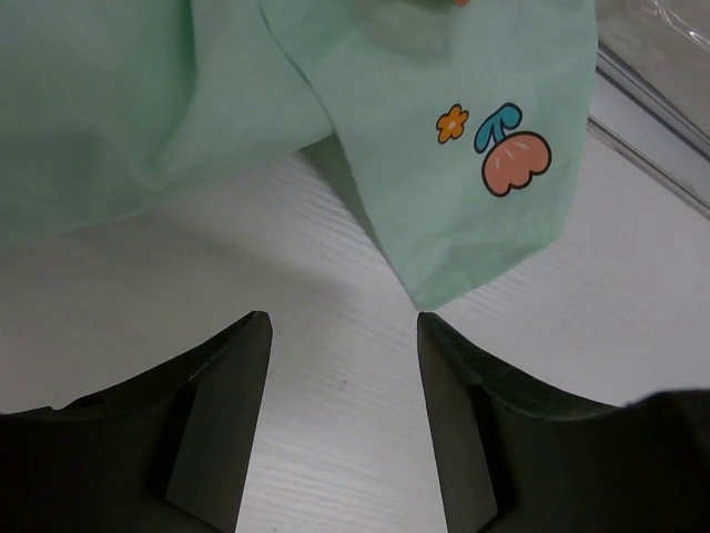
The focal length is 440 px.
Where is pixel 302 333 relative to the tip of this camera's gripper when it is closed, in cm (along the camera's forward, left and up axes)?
(3.4, 1.8, -0.9)

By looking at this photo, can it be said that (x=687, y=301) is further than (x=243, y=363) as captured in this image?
Yes

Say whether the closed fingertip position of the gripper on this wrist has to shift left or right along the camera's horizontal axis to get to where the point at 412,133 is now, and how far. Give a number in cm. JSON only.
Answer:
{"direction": "right", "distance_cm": 2.6}

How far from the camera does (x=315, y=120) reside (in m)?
0.134

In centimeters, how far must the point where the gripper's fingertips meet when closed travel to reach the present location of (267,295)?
4.2

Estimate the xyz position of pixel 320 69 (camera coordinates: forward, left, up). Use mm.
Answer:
(134, 12, 63)

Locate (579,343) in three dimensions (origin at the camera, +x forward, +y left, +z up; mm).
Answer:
(223, -114, -37)

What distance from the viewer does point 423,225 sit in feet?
0.622

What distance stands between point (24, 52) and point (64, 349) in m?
0.106

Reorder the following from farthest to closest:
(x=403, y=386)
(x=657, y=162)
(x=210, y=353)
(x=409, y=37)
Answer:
(x=657, y=162) → (x=403, y=386) → (x=409, y=37) → (x=210, y=353)

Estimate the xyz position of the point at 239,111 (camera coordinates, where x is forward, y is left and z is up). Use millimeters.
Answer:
(120, 33, 45)

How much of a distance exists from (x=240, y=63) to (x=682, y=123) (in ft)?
0.745

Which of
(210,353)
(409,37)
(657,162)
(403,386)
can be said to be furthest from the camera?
(657,162)

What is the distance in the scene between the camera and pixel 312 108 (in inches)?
5.24

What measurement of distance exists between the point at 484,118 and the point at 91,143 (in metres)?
0.142

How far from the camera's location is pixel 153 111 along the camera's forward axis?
0.368 ft

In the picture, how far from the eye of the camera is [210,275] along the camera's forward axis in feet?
0.559

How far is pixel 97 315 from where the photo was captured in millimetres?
162

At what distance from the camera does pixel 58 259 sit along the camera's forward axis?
156 millimetres

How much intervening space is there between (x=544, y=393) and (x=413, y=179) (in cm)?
12.0

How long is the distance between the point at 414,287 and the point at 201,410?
0.123m

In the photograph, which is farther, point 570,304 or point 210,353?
point 570,304

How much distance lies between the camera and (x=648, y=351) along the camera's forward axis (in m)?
0.236

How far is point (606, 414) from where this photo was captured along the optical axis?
4.2cm

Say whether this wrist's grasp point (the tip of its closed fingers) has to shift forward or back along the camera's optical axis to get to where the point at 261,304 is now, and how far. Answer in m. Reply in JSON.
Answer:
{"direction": "forward", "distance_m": 0.028}

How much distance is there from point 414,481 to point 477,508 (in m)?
0.145

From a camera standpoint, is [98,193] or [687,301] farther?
[687,301]
